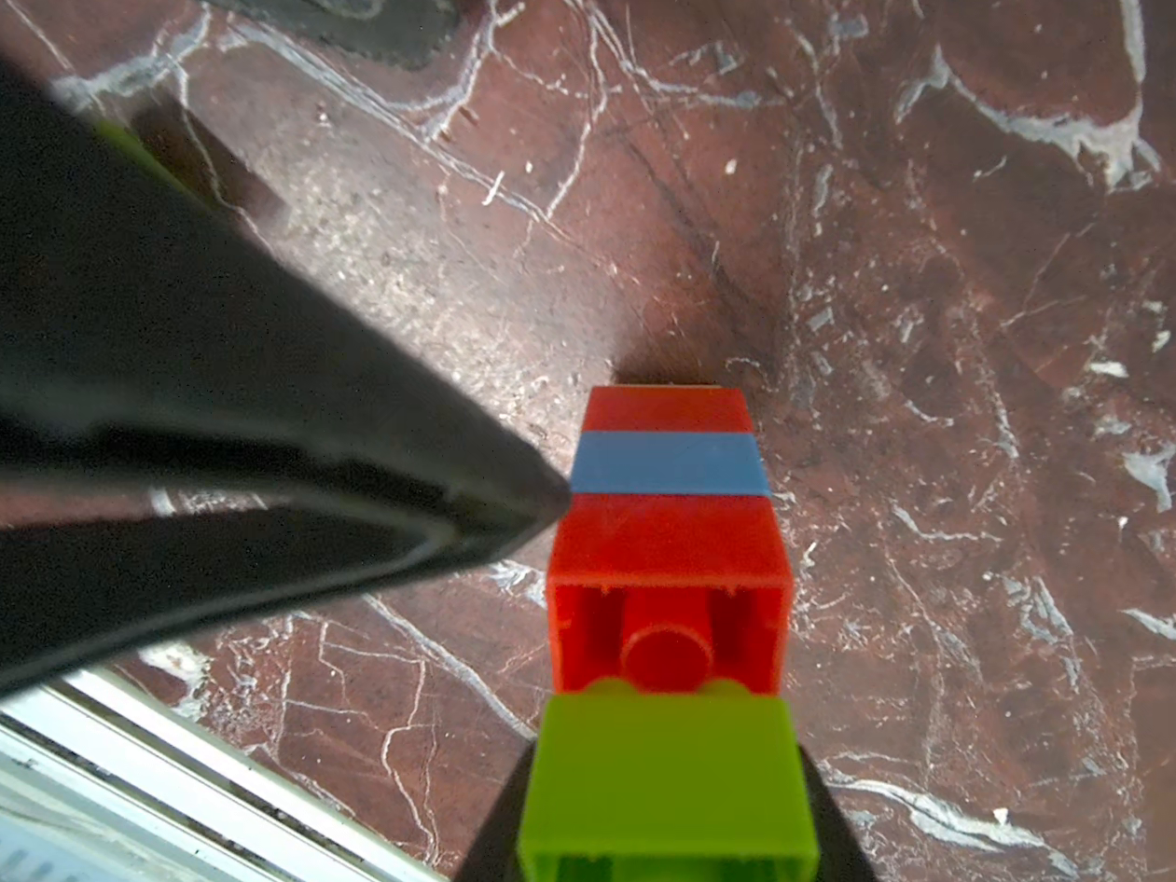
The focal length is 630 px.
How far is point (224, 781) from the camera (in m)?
0.245
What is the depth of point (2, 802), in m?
0.242
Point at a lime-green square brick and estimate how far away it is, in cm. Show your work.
Position in the image: (666, 825)
Edges: (519, 833), (814, 833)
Apparent span = 814 − 519 = 295 px
True span ≈ 3.2 cm
Depth = focal length × true span ÷ apparent span = 630 × 3.2 ÷ 295 = 6.8 cm
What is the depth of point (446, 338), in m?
0.172
